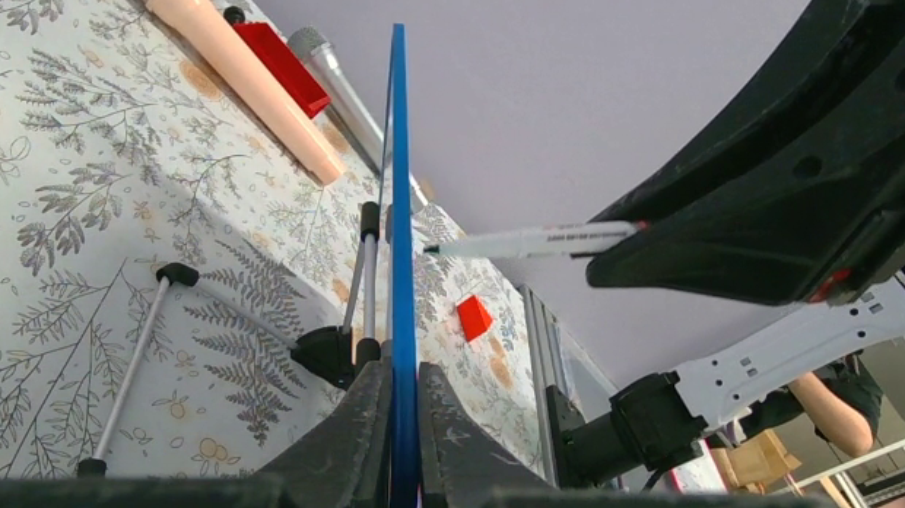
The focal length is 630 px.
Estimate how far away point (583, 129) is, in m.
0.80
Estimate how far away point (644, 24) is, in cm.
72.5
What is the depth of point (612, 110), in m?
0.78
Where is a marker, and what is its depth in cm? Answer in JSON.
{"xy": [583, 240], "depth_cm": 22.6}
